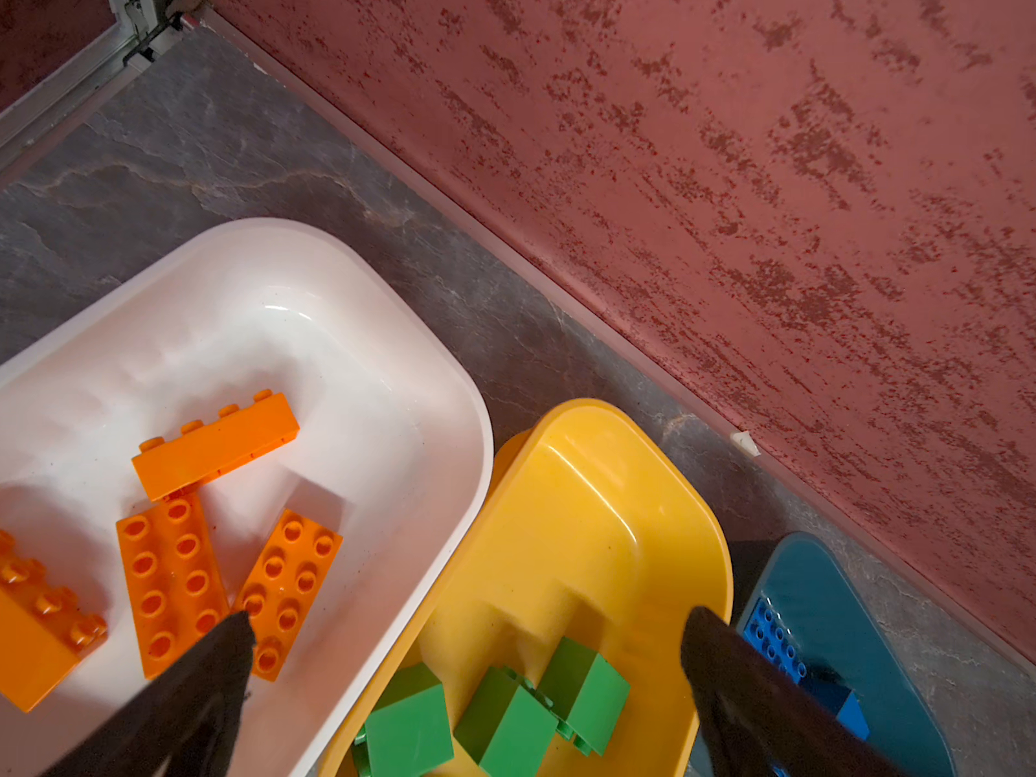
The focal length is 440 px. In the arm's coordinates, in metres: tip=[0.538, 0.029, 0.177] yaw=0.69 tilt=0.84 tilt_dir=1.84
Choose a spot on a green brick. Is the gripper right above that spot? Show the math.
Green brick: at (582, 684)
Where the gripper would land: (340, 571)
Gap right in the picture ≈ 0.130 m
Gap up in the picture ≈ -0.058 m
Picture right, in the arm's axes = (cos(yaw), sin(yaw)) = (cos(0.69), sin(0.69)) = (0.771, 0.637)
Picture up, in the arm's axes = (-sin(yaw), cos(yaw)) = (-0.637, 0.771)
Move = gap right * picture right + gap up * picture up = 0.130 * (0.771, 0.637) + (-0.058) * (-0.637, 0.771) = (0.137, 0.038) m
New position = tip + move = (0.538, 0.029) + (0.137, 0.038) = (0.675, 0.067) m
Distance to move = sqrt(0.137^2 + 0.038^2) = 0.142 m
Lined up (within 0.02 m)? 0.142 >= 0.02, so no
